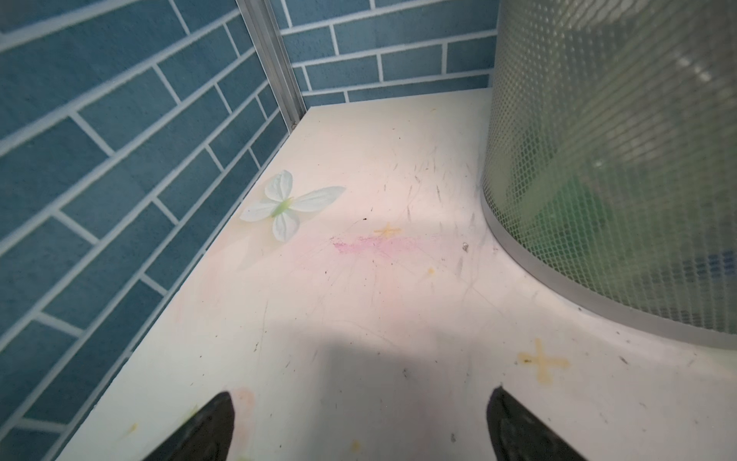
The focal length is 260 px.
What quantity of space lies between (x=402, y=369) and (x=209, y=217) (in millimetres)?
309

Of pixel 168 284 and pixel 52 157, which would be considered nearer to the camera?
pixel 52 157

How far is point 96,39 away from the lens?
22.3 cm

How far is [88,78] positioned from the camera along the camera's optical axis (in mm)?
220

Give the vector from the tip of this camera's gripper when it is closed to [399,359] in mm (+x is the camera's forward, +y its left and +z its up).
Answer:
(70, -26, -13)

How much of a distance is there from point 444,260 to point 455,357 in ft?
0.227

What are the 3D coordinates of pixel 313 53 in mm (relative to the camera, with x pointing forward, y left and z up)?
(409, 72, 293)

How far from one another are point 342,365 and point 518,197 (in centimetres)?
15.2

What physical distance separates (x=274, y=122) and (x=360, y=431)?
0.455 meters

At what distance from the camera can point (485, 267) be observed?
189 millimetres

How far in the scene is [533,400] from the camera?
0.449ft

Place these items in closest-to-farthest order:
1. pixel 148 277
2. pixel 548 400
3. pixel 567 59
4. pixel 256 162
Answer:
pixel 567 59 < pixel 548 400 < pixel 148 277 < pixel 256 162

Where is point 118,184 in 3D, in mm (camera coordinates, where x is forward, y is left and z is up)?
(246, 229, 61)

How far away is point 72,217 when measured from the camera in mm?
217

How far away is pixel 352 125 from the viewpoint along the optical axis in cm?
36.9

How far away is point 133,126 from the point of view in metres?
0.253

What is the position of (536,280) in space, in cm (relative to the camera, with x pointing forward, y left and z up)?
(17.6, -12.1, -1.8)

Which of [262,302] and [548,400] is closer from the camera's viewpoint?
[548,400]

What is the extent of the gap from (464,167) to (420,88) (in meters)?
0.208

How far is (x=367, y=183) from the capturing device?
28.2 cm

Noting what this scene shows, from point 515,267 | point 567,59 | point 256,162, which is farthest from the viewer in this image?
point 256,162

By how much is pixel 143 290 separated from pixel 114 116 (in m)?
0.158

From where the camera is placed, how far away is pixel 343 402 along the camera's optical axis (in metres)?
0.156

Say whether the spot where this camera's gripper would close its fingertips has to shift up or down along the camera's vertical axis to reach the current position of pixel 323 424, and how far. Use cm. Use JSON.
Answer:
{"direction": "down", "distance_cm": 4.4}

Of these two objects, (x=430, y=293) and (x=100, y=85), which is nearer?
(x=430, y=293)

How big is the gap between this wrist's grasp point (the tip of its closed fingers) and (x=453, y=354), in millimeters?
88

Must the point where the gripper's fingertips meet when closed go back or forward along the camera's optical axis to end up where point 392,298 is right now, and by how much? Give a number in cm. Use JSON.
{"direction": "forward", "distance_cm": 9.7}
